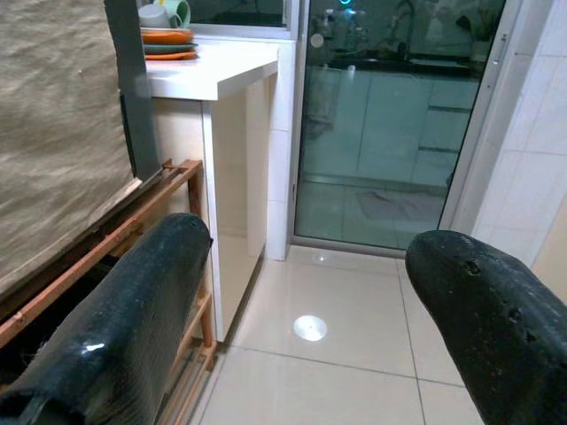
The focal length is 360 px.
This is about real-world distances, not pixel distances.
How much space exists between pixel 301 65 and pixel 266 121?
20.5cm

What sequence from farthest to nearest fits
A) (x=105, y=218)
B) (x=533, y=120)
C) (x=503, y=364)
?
(x=533, y=120), (x=105, y=218), (x=503, y=364)

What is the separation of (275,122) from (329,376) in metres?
0.718

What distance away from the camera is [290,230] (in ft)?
4.181

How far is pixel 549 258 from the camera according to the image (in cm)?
100.8

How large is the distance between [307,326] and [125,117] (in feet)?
2.580

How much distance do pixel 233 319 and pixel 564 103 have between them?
105.0 centimetres

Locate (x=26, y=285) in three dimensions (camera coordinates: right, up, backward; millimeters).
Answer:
(-264, -82, -369)

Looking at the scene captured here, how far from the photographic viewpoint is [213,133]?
0.698 m

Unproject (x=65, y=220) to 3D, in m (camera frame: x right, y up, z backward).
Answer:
(-0.241, -0.016, -0.396)

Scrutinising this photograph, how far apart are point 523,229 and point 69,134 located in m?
1.127

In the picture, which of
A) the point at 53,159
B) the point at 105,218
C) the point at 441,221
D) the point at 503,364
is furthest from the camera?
the point at 441,221

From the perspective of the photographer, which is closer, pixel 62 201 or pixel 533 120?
pixel 62 201

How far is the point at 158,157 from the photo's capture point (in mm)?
593

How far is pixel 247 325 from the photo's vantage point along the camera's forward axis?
3.422 ft

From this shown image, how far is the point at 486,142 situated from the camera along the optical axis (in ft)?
3.353

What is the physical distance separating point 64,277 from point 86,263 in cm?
3.2

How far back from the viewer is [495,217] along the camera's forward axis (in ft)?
3.366

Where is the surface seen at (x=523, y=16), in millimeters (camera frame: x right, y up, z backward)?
(609, 481, -909)

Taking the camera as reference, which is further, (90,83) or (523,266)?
(90,83)

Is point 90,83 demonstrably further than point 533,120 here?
No

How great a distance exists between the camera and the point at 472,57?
101.3cm

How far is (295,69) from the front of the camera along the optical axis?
1.025 meters
